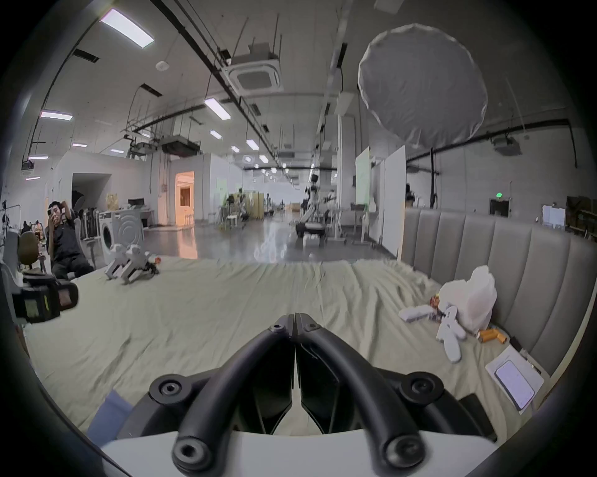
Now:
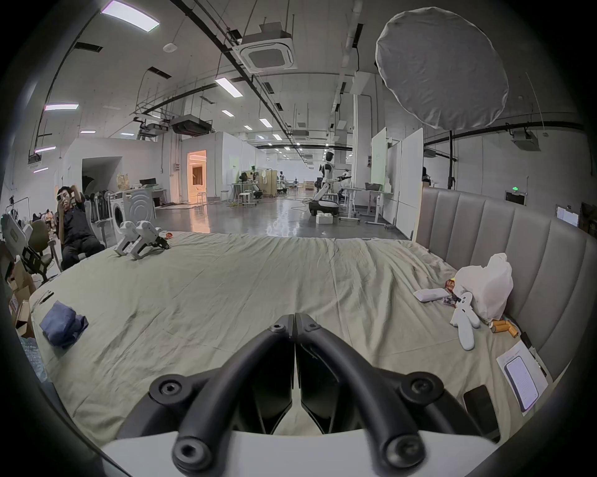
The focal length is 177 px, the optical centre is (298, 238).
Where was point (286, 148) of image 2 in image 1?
[273, 170]
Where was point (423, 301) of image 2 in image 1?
[408, 320]
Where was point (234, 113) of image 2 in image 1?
[222, 134]
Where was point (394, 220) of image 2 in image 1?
[380, 238]
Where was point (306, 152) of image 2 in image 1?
[292, 173]
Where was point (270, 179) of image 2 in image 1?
[256, 201]
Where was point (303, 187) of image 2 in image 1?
[290, 208]
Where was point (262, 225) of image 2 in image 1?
[249, 248]
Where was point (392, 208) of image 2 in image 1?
[378, 226]
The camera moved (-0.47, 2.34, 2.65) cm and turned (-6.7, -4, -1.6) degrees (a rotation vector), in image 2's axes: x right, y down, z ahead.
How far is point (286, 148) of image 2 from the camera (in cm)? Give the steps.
Same point in image 1: (273, 170)
Lens distortion: too large to triangulate
Depth by eye: about 676.4 cm
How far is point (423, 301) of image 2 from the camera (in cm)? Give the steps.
Same point in image 1: (408, 320)
Lens distortion: too large to triangulate
Depth by eye: about 42.7 cm
